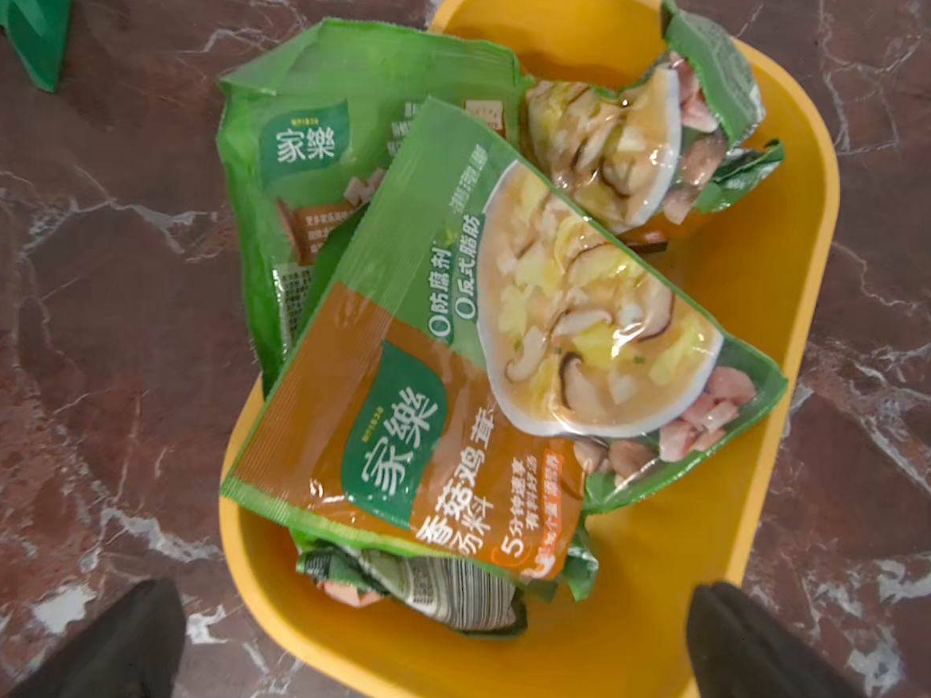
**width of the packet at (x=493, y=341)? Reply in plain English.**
From the image, the width of the packet at (x=493, y=341) is estimated at 13.3 cm.

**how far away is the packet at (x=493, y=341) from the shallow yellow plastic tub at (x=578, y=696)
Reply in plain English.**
Measured in 3D, the distance from the shallow yellow plastic tub at (x=578, y=696) to the packet at (x=493, y=341) is 11.5 cm.

